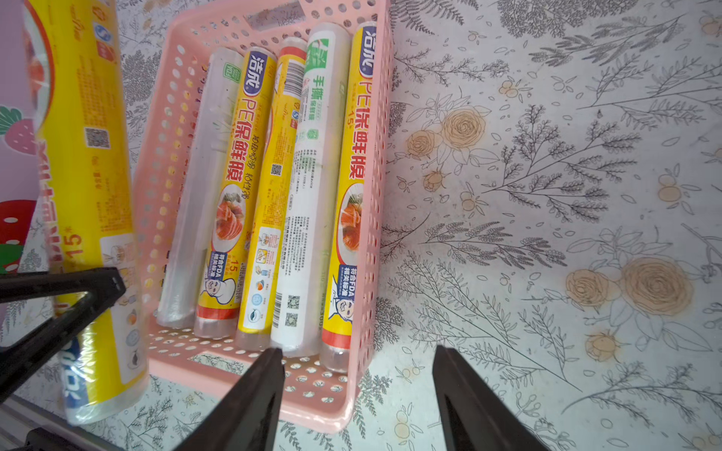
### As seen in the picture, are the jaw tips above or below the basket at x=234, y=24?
Below.

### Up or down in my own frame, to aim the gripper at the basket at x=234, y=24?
Up.

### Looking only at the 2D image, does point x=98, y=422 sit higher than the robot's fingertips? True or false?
False.

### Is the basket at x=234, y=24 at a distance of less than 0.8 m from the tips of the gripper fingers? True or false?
True.

